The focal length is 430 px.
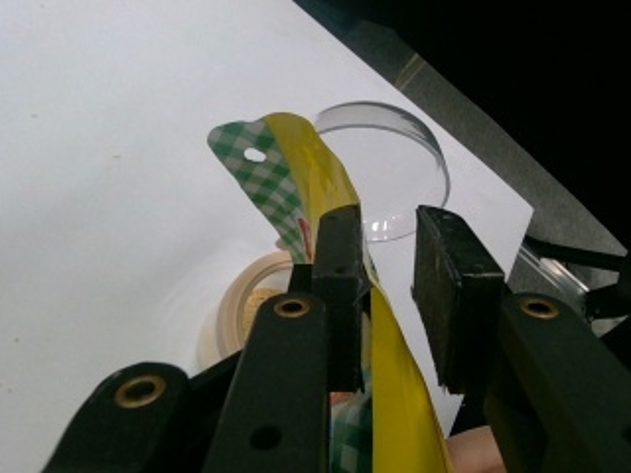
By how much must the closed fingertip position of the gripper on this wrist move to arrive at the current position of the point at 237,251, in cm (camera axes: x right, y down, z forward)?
(-7.4, 0.9, 20.8)

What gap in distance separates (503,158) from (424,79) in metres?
0.388

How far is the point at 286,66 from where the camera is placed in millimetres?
403

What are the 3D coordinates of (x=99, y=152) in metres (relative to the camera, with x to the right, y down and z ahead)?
(-0.150, -0.059, 0.310)

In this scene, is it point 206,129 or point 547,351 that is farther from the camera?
point 206,129

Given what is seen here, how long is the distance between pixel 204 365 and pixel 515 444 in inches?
9.59

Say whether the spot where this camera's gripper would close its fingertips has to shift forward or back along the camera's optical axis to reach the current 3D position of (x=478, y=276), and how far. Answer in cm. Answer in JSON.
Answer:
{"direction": "back", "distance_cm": 3.5}

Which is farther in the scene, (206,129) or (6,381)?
(206,129)

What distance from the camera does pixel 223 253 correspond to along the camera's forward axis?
1.034 feet

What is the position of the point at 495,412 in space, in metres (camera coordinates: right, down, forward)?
(0.033, 0.032, 0.076)

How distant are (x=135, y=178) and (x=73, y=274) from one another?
0.078 meters

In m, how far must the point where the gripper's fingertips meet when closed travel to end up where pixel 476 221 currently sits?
0.340

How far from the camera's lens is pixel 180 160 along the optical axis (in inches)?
12.95

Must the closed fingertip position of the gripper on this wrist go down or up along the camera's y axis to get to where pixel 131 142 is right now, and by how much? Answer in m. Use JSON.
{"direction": "up", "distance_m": 0.070}

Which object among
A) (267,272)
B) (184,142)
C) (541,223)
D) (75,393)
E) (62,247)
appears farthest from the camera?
(541,223)

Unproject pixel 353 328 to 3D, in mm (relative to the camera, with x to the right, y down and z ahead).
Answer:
(7, 17, 80)

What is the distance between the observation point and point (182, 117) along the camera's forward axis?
344 millimetres

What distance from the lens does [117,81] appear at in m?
0.335

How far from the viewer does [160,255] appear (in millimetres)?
298

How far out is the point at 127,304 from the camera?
0.918 feet

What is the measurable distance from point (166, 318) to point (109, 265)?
1.98 inches

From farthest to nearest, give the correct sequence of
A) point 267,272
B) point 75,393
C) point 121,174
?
point 121,174 → point 75,393 → point 267,272

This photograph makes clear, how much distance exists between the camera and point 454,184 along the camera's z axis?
16.71 inches

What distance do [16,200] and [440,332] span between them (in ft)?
0.953

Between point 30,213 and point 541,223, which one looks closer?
point 30,213

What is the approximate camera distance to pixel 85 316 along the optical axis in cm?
26.9

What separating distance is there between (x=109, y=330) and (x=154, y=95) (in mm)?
182
